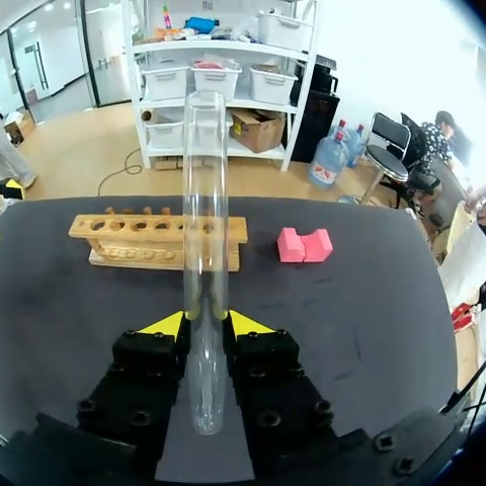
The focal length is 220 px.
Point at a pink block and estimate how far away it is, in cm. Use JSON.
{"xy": [290, 243], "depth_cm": 30.9}
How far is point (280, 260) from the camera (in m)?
0.333
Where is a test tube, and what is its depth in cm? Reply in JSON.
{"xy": [204, 129], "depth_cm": 9.5}
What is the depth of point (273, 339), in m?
0.076
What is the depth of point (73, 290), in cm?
28.4
